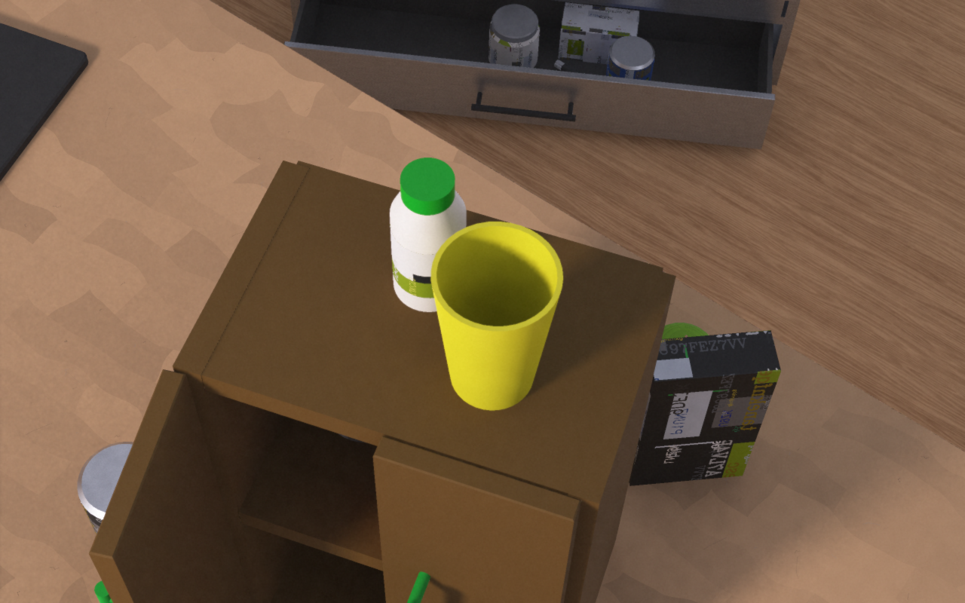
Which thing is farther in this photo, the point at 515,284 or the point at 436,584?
the point at 436,584

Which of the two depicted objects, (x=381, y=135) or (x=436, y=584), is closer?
(x=436, y=584)

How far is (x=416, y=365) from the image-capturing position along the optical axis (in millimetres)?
873

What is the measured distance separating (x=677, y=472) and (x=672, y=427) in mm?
83

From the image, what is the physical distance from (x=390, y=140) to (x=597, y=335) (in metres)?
0.618

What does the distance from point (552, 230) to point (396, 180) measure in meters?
0.157

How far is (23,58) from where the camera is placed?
1.490 m

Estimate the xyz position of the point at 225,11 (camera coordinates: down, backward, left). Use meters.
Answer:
(-0.297, -1.545, 0.264)

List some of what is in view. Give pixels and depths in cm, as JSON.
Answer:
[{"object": "bottle", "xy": [422, 228], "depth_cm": 82.9}]

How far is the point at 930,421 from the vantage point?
2.223 meters

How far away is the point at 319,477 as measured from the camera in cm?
103.7

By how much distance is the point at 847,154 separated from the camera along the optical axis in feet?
8.180

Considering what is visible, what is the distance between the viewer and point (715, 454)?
4.032 ft

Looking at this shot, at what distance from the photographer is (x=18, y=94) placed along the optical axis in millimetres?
1464

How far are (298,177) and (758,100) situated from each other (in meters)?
1.550

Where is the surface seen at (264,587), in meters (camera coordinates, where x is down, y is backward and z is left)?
(0.218, -1.150, 0.166)

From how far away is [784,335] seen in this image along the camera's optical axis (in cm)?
229.9
